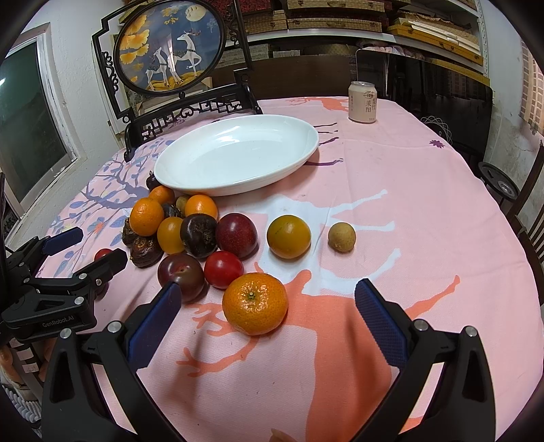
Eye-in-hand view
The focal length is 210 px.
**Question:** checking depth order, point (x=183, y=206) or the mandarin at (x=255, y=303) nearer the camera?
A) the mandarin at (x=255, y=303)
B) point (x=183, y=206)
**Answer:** A

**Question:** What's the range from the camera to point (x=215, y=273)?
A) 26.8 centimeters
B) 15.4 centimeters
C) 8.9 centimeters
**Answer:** B

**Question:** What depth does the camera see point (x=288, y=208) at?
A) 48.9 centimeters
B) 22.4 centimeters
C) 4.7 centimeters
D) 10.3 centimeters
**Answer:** B

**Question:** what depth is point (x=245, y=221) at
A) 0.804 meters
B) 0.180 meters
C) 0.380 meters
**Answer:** B

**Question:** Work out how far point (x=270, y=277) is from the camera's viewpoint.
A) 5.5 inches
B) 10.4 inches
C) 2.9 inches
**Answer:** A

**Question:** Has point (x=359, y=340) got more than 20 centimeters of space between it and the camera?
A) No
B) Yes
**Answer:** A

